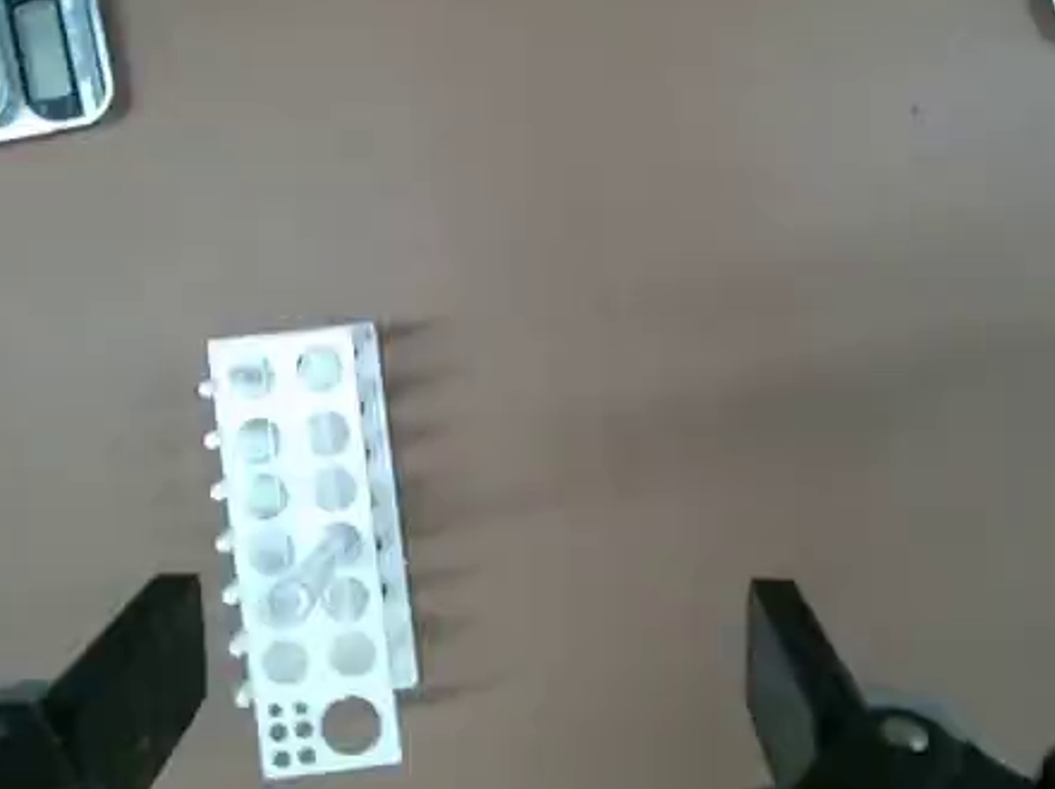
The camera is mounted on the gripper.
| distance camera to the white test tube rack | 46.5 centimeters |
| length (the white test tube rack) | 22.5 centimeters |
